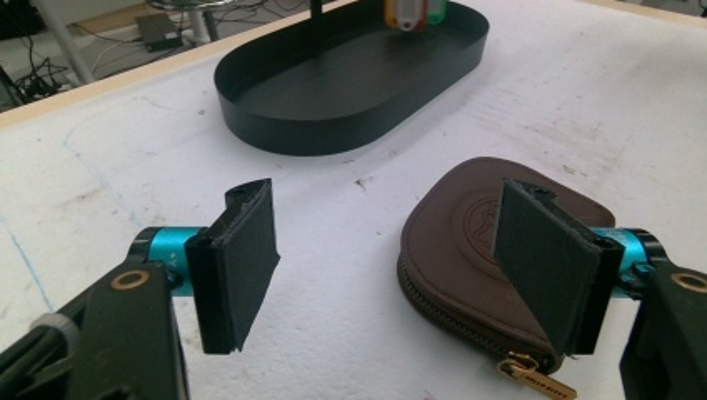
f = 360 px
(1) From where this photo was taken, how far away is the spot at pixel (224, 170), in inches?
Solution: 9.8 inches
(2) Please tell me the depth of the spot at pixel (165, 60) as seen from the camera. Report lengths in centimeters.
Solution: 37.2 centimeters
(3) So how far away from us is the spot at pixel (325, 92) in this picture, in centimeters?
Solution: 32.0 centimeters
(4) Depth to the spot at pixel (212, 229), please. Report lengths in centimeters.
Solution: 7.8 centimeters
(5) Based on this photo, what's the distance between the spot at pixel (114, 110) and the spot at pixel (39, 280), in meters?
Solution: 0.169 meters
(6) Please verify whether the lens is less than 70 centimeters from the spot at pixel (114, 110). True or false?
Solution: true
